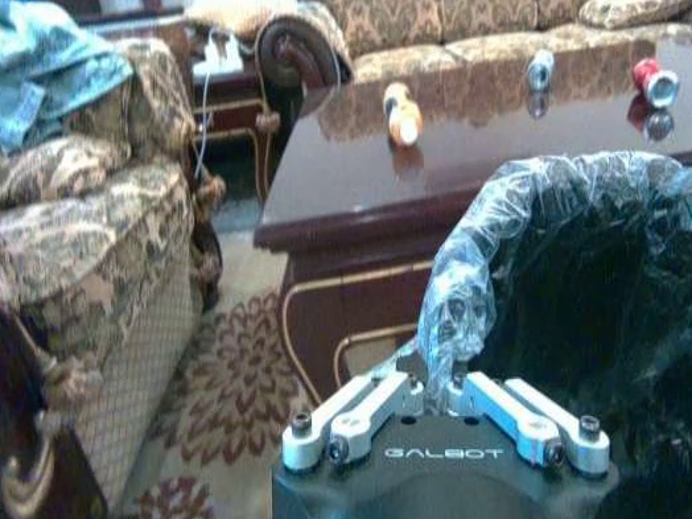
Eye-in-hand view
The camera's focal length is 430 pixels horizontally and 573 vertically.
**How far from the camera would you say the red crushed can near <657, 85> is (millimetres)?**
873

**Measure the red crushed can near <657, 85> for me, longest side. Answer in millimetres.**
110

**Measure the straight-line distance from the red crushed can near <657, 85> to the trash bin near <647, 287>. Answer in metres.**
0.747

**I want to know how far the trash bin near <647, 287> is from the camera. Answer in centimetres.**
26.4

